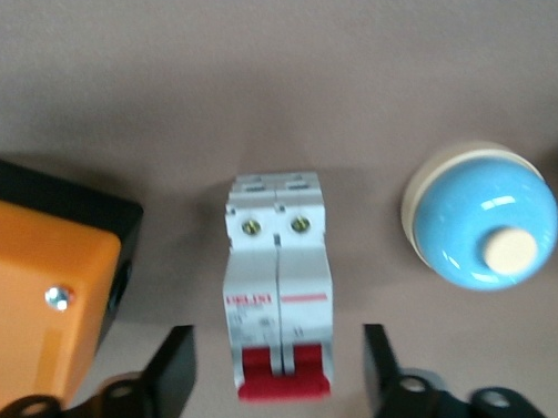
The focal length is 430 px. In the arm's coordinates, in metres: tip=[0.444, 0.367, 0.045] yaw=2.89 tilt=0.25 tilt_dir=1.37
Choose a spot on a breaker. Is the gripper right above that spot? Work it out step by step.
Breaker: at (279, 284)
Spot straight below the gripper: (278, 343)
Offset right in the picture ≈ 0.002 m
Offset up in the picture ≈ 0.033 m
Picture right, in the arm's axes = (cos(yaw), sin(yaw)) = (cos(2.89), sin(2.89)) = (-0.969, 0.249)
Picture up, in the arm's axes = (-sin(yaw), cos(yaw)) = (-0.249, -0.969)
Move = offset right · picture right + offset up · picture up = 0.002 · (-0.969, 0.249) + 0.033 · (-0.249, -0.969) = (-0.010, -0.031) m
Target = tip + move = (0.444, 0.367) + (-0.010, -0.031) = (0.434, 0.336) m
Distance to move = √((-0.010)² + (-0.031)²) = 0.033 m
Lined up (within 0.02 m)? 0.033 ≥ 0.02, so no
